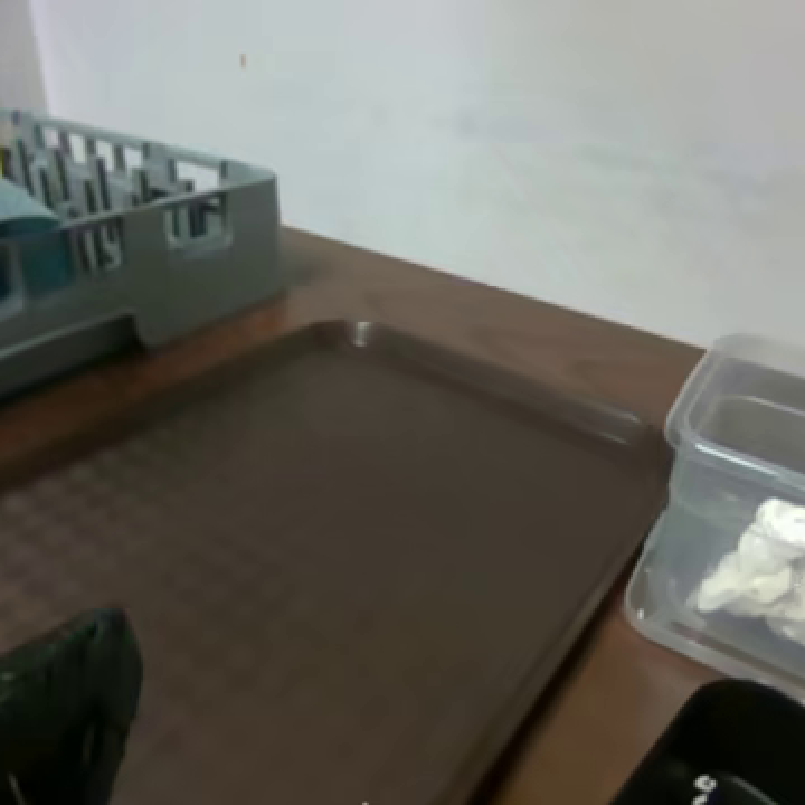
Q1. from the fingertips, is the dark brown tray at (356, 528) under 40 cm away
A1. Yes

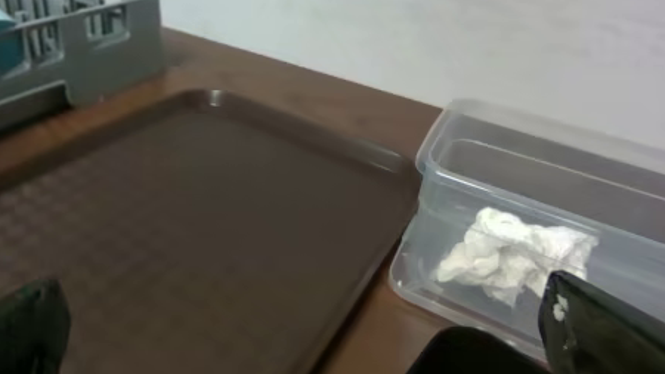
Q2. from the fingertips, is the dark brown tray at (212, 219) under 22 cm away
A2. No

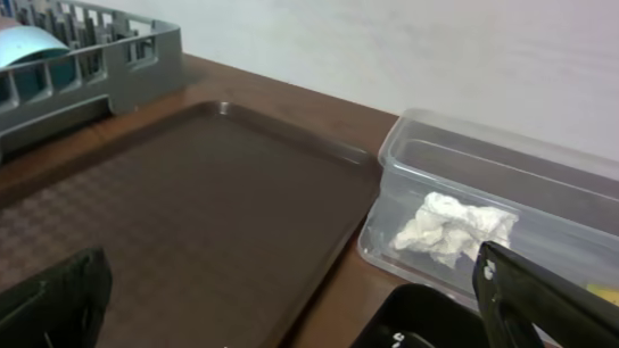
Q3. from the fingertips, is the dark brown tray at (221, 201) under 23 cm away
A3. No

